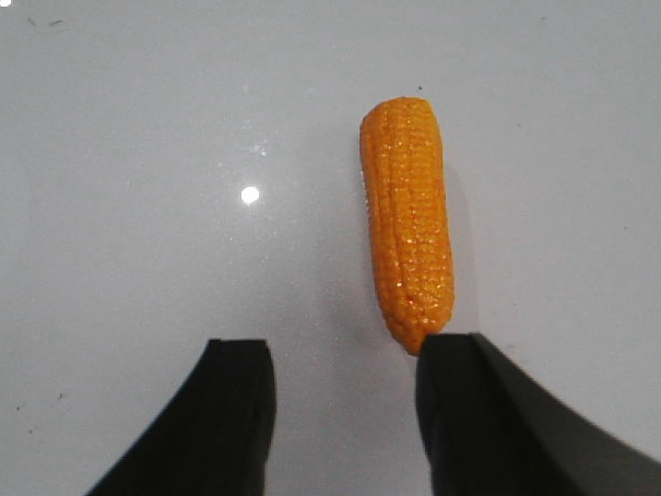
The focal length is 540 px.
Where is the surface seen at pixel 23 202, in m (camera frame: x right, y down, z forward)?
(-0.191, -0.028, 0.338)

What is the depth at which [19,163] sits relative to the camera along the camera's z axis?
0.351 m

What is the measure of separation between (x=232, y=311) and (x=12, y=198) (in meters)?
0.168

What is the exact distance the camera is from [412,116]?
276 mm

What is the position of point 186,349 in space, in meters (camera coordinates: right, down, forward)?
(-0.076, 0.053, 0.286)

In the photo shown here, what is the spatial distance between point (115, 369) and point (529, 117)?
0.271 metres

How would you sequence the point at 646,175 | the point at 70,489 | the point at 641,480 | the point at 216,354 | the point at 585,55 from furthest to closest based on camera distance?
the point at 585,55, the point at 646,175, the point at 70,489, the point at 216,354, the point at 641,480

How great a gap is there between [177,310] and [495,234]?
17.7cm

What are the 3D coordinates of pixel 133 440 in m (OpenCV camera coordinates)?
(-0.097, 0.095, 0.271)

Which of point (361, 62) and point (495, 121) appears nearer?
point (495, 121)

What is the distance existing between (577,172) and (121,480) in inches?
11.30

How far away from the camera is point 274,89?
35.0cm

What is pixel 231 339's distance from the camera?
0.288m

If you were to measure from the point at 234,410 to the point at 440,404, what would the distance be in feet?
0.115

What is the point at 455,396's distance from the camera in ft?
0.314

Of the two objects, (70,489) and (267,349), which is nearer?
(267,349)

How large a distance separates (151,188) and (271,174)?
7.5cm

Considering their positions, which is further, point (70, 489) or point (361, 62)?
point (361, 62)

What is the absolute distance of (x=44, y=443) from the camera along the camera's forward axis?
0.276 meters

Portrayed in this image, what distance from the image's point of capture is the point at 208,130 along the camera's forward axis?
1.126 ft

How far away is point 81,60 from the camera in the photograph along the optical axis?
383mm

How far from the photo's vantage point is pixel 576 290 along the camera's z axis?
27.3 centimetres

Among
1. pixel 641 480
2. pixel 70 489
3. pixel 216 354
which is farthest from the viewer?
pixel 70 489
